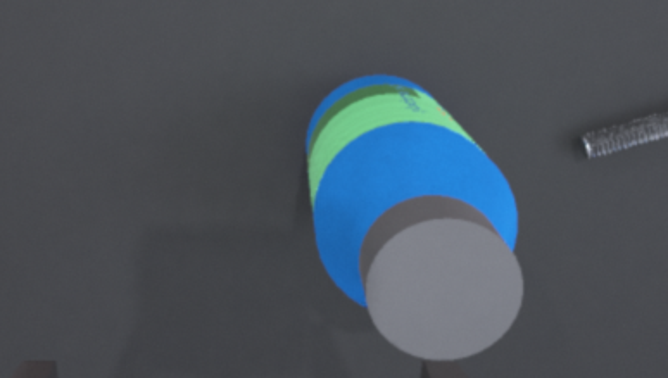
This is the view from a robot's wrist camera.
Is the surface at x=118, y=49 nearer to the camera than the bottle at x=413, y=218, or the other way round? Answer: The bottle at x=413, y=218.
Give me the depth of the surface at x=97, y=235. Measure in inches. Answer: About 9.8 inches.
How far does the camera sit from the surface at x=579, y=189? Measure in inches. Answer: About 10.0 inches.
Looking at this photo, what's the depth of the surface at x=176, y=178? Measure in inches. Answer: About 9.6 inches.
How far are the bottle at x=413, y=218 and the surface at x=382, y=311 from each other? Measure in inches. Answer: About 0.8 inches.
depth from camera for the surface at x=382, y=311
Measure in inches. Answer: About 5.9 inches.
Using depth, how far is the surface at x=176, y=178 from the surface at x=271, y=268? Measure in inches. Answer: About 1.8 inches.
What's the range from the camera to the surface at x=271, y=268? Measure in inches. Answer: About 10.1 inches.
